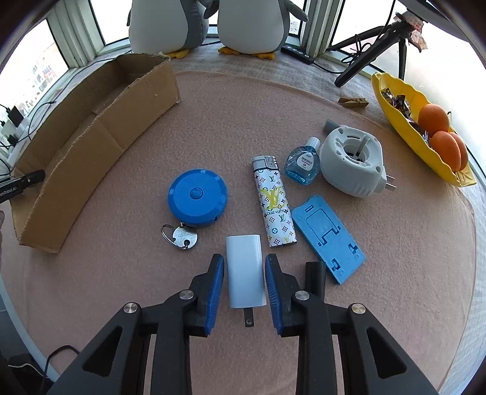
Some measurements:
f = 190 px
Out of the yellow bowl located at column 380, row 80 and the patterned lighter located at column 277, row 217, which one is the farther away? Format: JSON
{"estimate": "yellow bowl"}

